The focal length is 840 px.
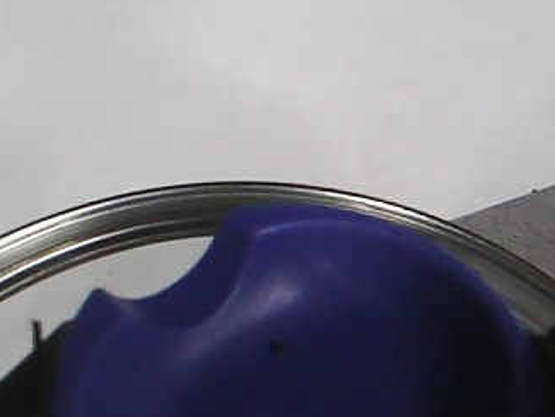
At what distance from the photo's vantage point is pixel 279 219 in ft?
0.363

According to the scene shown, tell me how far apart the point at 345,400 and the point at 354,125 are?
0.377 meters

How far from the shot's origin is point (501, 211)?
578 mm

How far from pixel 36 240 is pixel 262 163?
0.955ft

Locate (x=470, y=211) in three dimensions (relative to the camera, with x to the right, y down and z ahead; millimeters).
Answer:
(132, 2, 574)

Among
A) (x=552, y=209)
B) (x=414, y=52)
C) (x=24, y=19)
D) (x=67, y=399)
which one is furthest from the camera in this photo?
(x=552, y=209)

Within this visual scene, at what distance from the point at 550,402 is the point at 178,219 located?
9.7 cm

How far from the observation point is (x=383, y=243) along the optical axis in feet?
0.362

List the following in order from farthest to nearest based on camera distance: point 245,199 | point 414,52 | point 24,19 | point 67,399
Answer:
1. point 414,52
2. point 24,19
3. point 245,199
4. point 67,399

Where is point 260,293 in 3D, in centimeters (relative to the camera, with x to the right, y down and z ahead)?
(-0.2, 1.1, 10.7)

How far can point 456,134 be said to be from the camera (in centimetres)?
51.9

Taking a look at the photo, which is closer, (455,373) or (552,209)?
(455,373)

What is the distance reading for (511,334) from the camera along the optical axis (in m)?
0.102

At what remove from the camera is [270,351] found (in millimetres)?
104

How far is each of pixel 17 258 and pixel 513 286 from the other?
3.93 inches

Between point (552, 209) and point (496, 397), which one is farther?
point (552, 209)

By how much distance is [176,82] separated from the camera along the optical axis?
397 mm

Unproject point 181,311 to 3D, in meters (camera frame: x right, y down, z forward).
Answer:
(-0.012, 0.013, 0.106)

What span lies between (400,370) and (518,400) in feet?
0.047

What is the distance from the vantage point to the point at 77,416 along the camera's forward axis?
3.61 inches

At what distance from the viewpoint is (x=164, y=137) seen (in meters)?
0.412

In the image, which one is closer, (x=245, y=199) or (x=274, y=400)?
(x=274, y=400)

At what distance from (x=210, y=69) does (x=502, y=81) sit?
0.663 feet
